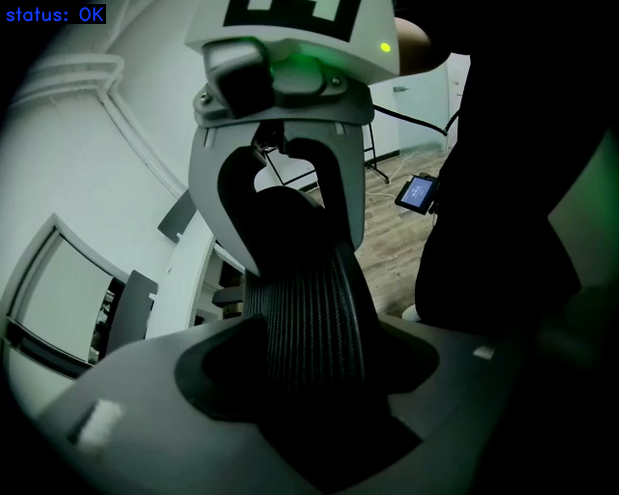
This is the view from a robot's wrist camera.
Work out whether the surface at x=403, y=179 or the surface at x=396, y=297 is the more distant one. the surface at x=403, y=179
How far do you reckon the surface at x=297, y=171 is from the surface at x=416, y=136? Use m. approximately 1.85 meters
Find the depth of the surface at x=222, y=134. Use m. approximately 0.07 meters
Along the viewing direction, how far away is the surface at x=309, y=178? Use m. approximately 2.02 meters
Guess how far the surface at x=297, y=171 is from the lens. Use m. approximately 1.93 meters
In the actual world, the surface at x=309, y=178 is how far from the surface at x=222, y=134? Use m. approximately 2.16 meters
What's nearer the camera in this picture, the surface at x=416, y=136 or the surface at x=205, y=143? the surface at x=205, y=143
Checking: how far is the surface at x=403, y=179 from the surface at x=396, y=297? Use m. approximately 1.42 meters
